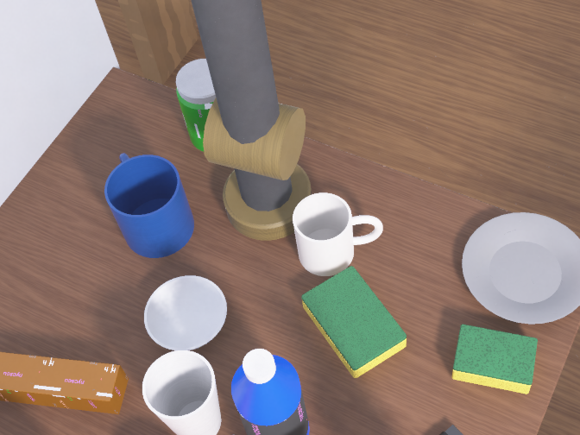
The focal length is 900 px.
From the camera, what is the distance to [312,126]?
242.9 centimetres

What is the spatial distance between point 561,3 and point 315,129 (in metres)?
0.832

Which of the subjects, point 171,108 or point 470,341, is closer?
point 470,341

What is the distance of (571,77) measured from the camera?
7.998 ft

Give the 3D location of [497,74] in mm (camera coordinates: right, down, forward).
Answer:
(574, -395, 2467)

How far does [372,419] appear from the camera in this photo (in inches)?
39.08

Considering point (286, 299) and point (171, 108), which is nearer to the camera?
point (286, 299)

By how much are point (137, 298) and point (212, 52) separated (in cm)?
36.0

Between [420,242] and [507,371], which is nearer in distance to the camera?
[507,371]

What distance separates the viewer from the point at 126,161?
43.29 inches

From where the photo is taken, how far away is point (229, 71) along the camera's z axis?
89.8 centimetres

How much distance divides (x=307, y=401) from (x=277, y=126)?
0.311 metres

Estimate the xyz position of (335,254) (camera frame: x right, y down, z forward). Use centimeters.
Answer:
(5.3, 4.3, 105.6)

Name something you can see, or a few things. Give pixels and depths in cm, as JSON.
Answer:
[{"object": "sponge", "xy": [354, 321], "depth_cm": 102.8}, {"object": "bottle", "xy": [269, 395], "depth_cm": 85.9}, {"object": "mug", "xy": [326, 224], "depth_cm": 112.1}]

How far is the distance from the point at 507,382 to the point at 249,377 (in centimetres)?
31.0

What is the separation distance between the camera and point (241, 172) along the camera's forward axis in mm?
1057

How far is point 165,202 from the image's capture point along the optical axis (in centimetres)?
117.4

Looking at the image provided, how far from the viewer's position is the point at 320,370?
1030mm
